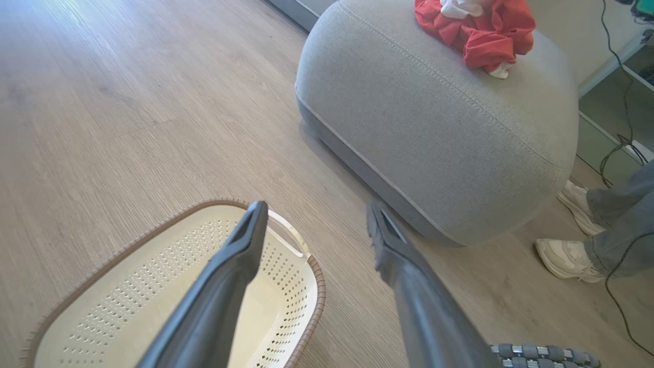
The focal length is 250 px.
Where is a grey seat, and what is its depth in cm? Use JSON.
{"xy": [455, 138], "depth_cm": 43.2}
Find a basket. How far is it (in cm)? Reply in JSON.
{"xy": [96, 332], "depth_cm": 29.1}
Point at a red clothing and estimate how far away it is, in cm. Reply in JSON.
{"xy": [491, 36], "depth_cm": 37.5}
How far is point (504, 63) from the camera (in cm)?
41.0
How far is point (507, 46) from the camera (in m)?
0.37
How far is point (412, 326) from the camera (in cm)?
6.5
